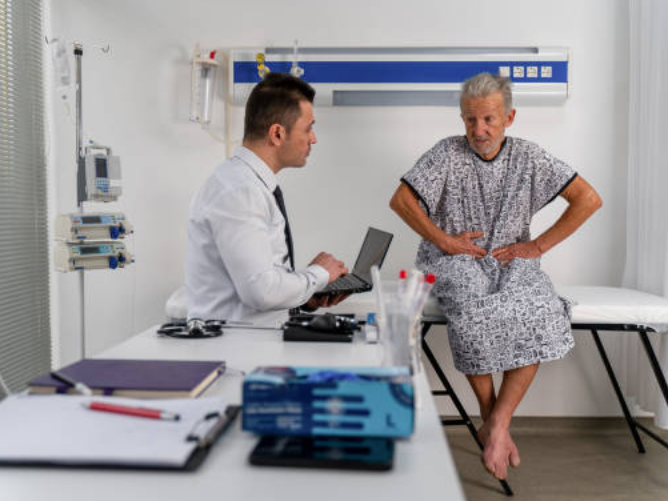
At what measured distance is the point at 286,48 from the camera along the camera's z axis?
3.16 metres

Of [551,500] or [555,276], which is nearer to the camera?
[551,500]

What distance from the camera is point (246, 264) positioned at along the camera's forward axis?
5.18 feet

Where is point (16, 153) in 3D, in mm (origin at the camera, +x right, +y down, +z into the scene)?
(-1400, -427, 2917)

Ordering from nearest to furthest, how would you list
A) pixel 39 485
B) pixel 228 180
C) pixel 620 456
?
pixel 39 485 → pixel 228 180 → pixel 620 456

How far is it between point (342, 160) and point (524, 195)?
3.27ft

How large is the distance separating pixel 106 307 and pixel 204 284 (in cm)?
169

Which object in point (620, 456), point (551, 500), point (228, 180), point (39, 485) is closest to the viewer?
point (39, 485)

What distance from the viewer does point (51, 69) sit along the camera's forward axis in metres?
3.18

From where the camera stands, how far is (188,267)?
6.02ft

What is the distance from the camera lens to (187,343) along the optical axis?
4.40 feet

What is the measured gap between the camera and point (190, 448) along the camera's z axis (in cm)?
72

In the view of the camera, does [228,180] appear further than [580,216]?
No

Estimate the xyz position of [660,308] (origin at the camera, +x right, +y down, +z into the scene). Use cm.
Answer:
(119, 21, 246)

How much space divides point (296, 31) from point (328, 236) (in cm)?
99

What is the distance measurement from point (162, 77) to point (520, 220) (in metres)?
1.82

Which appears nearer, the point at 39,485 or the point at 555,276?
the point at 39,485

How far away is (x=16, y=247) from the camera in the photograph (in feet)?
9.48

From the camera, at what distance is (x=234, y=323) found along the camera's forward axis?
1.54 metres

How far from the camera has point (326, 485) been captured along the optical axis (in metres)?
0.67

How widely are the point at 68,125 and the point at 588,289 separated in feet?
8.22

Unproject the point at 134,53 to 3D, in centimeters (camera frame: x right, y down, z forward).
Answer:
(-96, -95, 320)

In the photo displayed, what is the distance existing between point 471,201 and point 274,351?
147 centimetres
